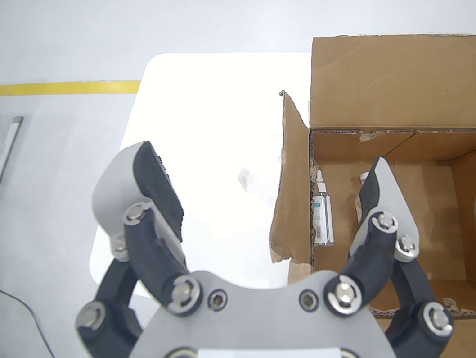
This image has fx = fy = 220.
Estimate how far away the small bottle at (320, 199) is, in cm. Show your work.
Actual size: about 14.4 cm
Endpoints: (318, 169), (324, 246)
Size in the image = sqrt((324 - 318)^2 + (246 - 169)^2) = 77 px
Distance = focal length * actual size / size in the image = 220 * 14.4 / 77 = 41.1 cm
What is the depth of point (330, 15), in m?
1.331
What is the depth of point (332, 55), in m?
0.271
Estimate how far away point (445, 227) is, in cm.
39.1
